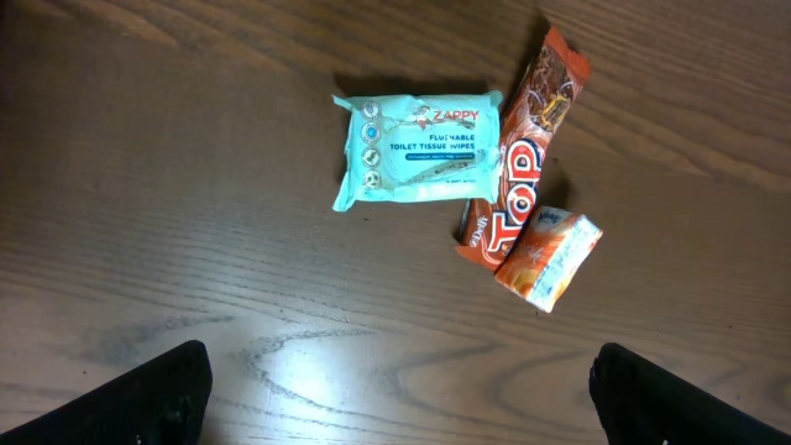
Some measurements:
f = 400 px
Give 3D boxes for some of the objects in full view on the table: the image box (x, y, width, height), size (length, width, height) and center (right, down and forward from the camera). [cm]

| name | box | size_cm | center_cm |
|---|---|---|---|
| small orange packet | [496, 206, 106, 107] | [7.1, 3.6, 5.4] | [10.9, 2.2, 30.9] |
| brown chocolate bar wrapper | [456, 27, 135, 242] | [17.7, 4.6, 2.9] | [9.3, -5.2, 30.6] |

